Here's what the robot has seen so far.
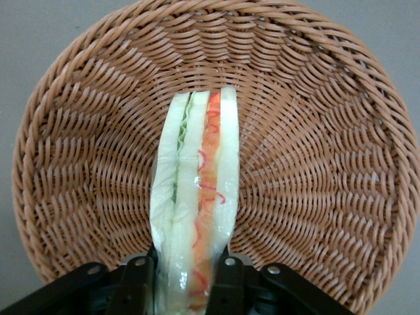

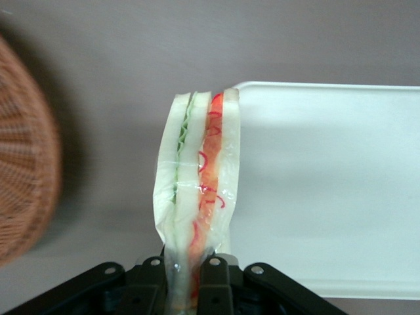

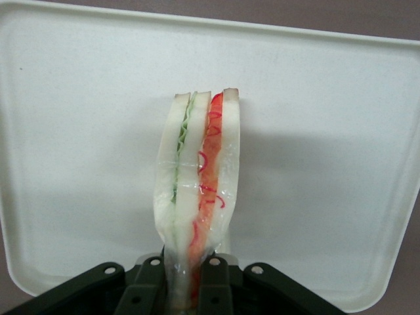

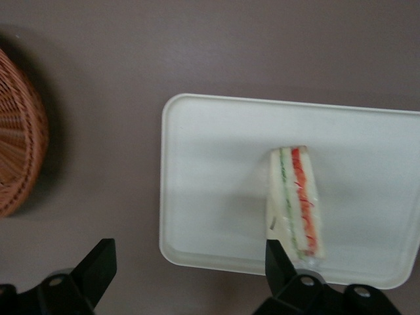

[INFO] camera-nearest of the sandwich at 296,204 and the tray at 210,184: sandwich
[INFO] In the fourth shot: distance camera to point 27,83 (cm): 31.6
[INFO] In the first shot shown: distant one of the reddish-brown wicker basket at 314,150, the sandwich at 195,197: reddish-brown wicker basket
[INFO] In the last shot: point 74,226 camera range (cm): 42.0
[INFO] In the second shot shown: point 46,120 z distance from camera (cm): 22.3
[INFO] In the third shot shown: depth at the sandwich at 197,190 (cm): 13.1
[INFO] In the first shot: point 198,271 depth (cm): 12.3
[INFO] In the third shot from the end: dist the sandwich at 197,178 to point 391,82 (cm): 24.8
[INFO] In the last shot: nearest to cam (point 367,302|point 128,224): point 367,302
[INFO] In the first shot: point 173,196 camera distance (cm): 14.1
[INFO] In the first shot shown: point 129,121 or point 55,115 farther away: point 129,121
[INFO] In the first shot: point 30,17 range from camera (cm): 21.0
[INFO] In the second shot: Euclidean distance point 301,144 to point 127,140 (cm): 19.4
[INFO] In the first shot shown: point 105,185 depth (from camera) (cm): 22.6
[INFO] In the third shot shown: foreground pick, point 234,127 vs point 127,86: point 234,127
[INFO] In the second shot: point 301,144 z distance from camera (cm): 28.2
